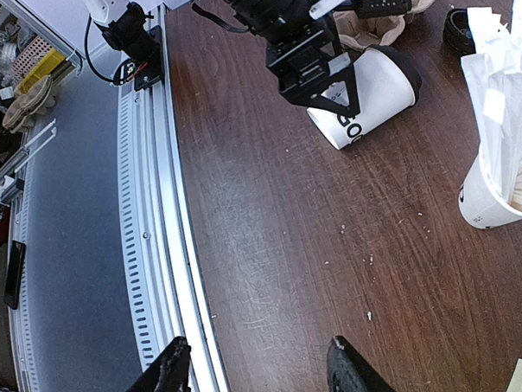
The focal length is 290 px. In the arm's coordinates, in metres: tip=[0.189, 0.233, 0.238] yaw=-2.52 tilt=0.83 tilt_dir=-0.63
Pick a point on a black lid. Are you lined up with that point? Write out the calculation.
Black lid: at (398, 59)
Going straight down, the gripper lands at: (327, 317)
Offset right in the image ~ 0.120 m
Offset up in the image ~ 0.256 m
Image right, in the arm's axes = (cos(yaw), sin(yaw)) = (cos(-2.52), sin(-2.52)) = (-0.813, -0.582)
Image up, in the arm's axes = (-sin(yaw), cos(yaw)) = (0.582, -0.813)
Move = offset right * image right + offset up * image up = 0.120 * (-0.813, -0.582) + 0.256 * (0.582, -0.813) = (0.051, -0.278) m
New position = tip + move = (0.189, 0.233) + (0.051, -0.278) = (0.240, -0.045) m
Length of the move = sqrt(0.051**2 + (-0.278)**2) = 0.283 m
Lined up (within 0.02 m)? 0.283 >= 0.02, so no
